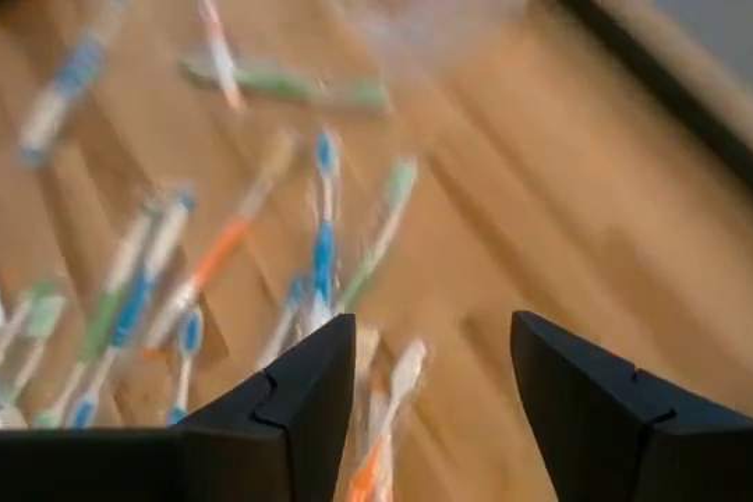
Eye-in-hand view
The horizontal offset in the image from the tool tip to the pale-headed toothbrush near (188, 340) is 149 mm left.
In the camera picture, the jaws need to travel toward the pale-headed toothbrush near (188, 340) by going down.
